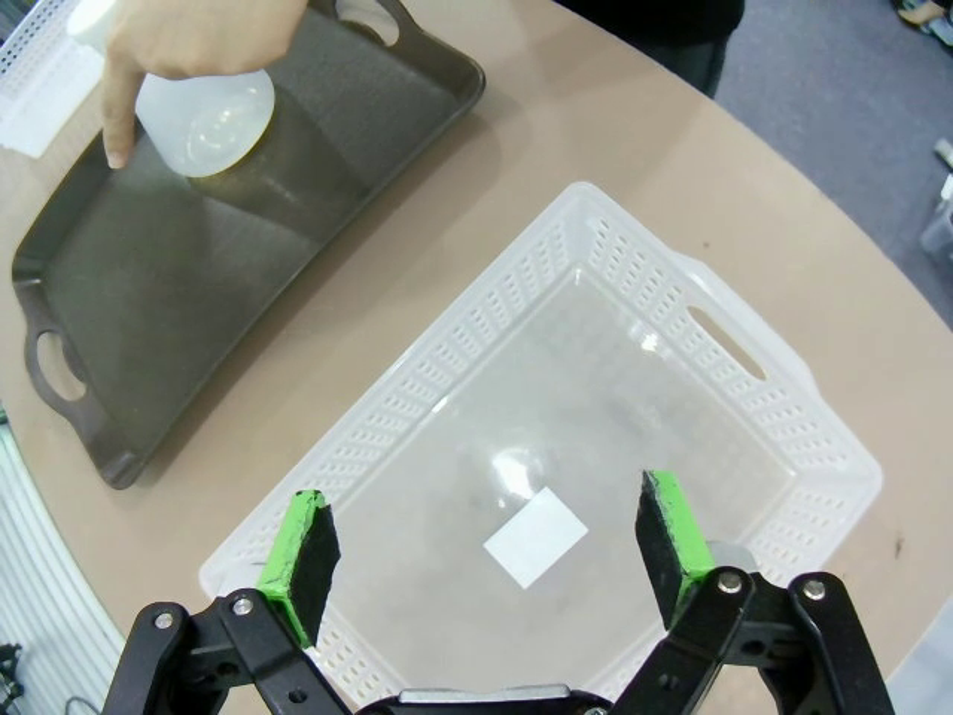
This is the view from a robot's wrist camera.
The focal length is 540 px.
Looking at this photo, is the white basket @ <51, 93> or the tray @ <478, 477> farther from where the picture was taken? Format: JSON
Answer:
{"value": "white basket"}
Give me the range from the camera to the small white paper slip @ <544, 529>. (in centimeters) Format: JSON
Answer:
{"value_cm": 30.0}
